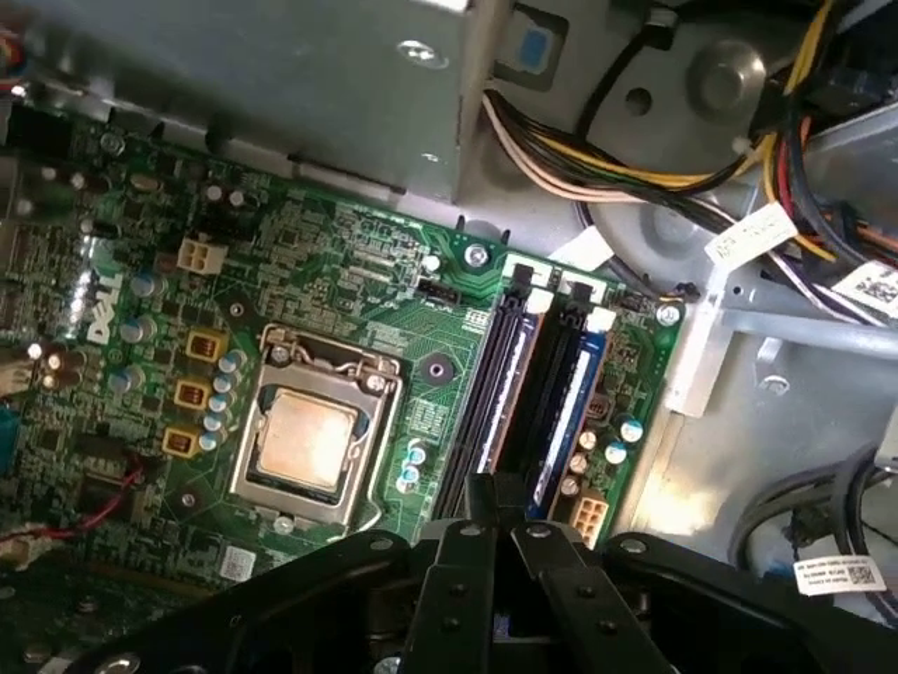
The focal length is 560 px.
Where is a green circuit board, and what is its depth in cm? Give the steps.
Position in the image: (323, 263)
Opposite edges: (147, 578), (265, 174)
Span in the image = sqrt((265 - 147)^2 + (578 - 174)^2) = 421 px
Real span ≈ 15.9 cm
Depth = focal length * real span / span in the image = 560 * 15.9 / 421 = 21.1 cm
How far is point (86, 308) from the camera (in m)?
0.20
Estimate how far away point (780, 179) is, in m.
0.16
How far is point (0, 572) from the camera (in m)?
0.19
